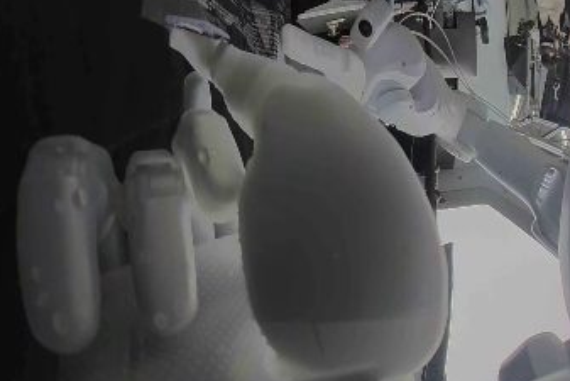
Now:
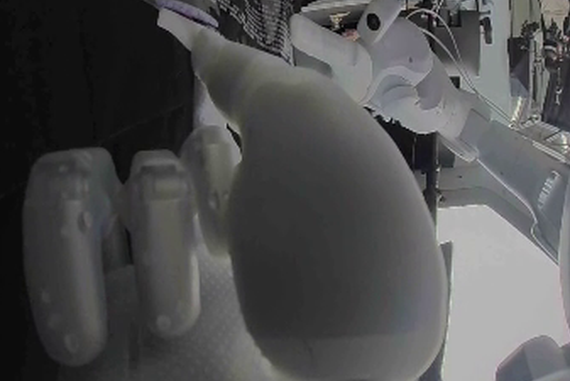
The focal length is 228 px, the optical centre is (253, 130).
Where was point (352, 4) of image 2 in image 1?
[348, 10]
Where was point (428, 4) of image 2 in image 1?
[423, 7]
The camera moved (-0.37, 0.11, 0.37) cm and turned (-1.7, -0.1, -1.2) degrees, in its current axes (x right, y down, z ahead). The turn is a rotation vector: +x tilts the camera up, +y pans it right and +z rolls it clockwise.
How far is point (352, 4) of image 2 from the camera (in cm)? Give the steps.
In image 1: (348, 10)
Lens distortion: too large to triangulate
Estimated depth ≈ 127.3 cm
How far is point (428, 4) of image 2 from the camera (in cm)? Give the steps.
In image 1: (423, 7)
Lens distortion: too large to triangulate
Estimated depth ≈ 57.9 cm
